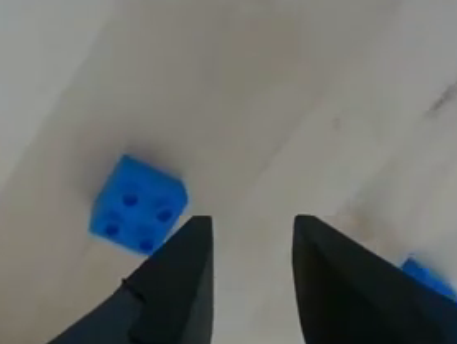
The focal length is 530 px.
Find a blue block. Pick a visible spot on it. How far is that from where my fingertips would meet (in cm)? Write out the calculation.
Where the fingertips would meet: pixel (246, 241), depth ≈ 11.0 cm
Blue block: pixel (138, 203), depth ≈ 22.4 cm
Forward = object depth − fingertip depth = 22.4 − 11.0 = 11.4 cm
Right of the fingertips ≈ -3.5 cm
Down from the fingertips ≈ 0.4 cm
Straight-line distance = √(forward² + right² + down²) = √(11.4² + (-3.5)² + 0.4²) = 11.9 cm
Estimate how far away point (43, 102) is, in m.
0.221
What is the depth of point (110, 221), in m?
0.223
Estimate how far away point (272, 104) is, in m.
0.235
